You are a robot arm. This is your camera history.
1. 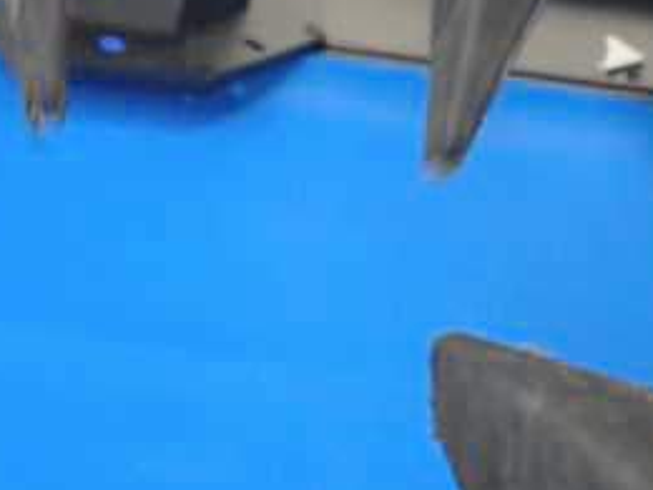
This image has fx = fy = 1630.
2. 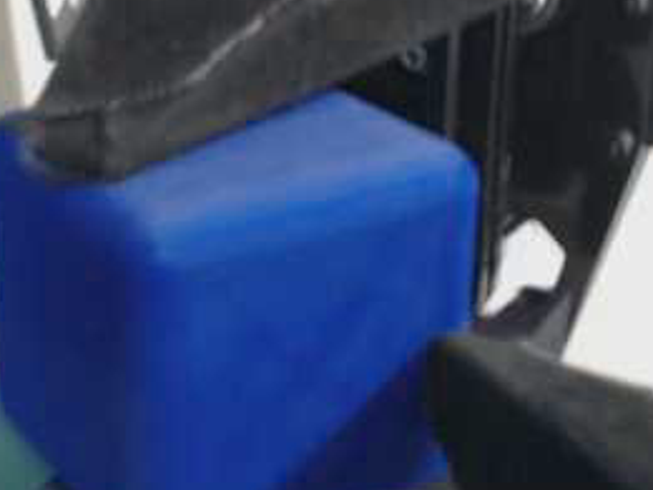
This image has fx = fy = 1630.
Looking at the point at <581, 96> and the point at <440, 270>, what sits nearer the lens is the point at <440, 270>.
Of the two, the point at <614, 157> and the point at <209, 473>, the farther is the point at <614, 157>.
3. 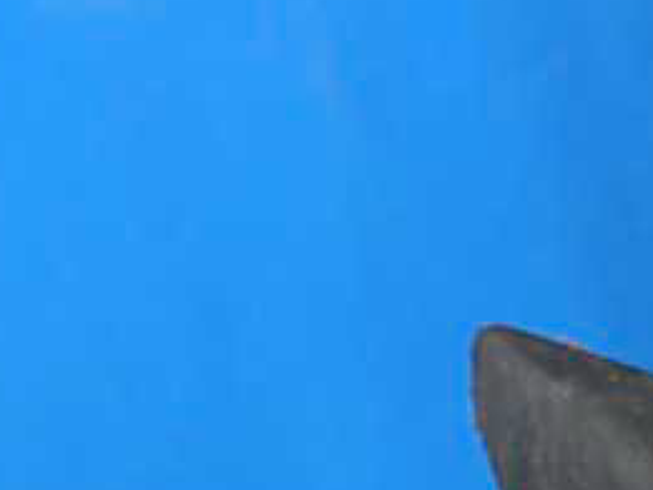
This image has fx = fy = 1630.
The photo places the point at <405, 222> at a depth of 17.5 inches.
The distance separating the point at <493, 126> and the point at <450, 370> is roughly 2.9 inches.
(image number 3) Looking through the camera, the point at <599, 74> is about 18.5 inches away.
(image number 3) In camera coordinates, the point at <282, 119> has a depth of 17.8 inches.
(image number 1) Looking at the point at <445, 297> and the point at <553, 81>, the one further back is the point at <553, 81>.
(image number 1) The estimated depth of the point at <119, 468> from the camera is 21.6 inches.
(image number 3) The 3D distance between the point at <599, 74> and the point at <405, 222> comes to 2.9 inches.
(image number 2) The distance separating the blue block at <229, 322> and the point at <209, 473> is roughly 0.6 inches.
